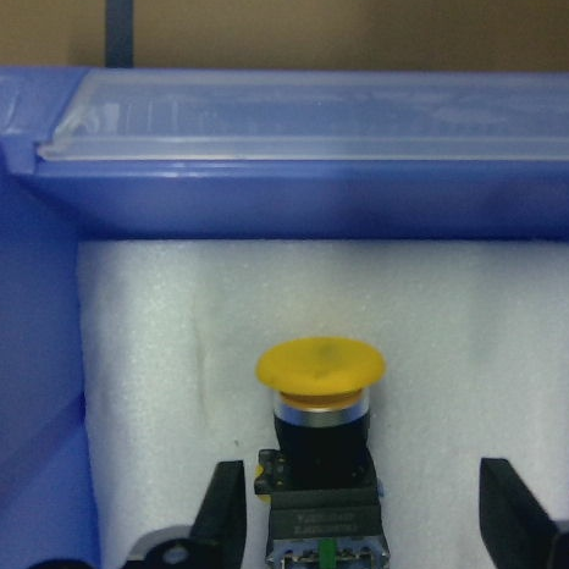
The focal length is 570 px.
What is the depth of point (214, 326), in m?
0.186
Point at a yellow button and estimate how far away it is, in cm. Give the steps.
Pixel: (314, 366)
Edges: (257, 366), (385, 366)
Size in the image = 385 - 257 = 128 px
Real size: about 3.8 cm
Distance = focal length * real size / size in the image = 570 * 3.8 / 128 = 16.9 cm
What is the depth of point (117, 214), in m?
0.167
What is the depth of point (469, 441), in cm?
19.4
